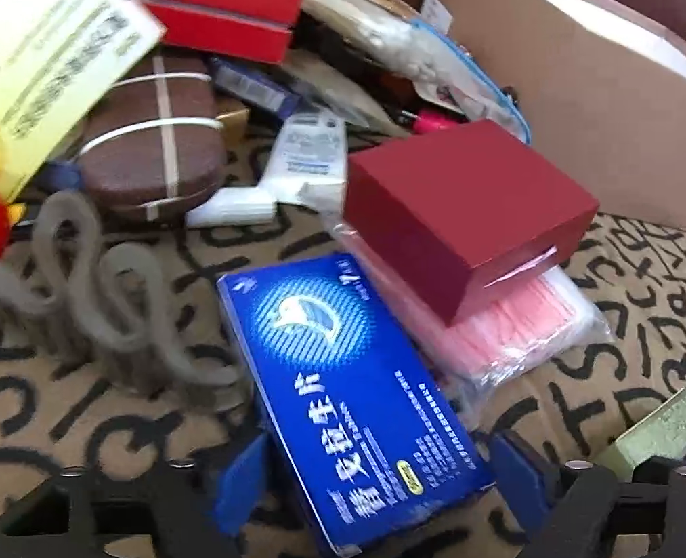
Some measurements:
Operator: camera to the point at <281, 428> distance pls
Tell me briefly.
Robot: I'd estimate 136 mm.
Operator: I'd like the distance from the camera to the point at <431, 199>. Tell me briefly.
Robot: It's roughly 177 mm from the lens.
Operator: If I drew a straight line from the point at <439, 182> to the point at <256, 285>, how long would it be? Tell me briefly.
Robot: Looks like 76 mm.
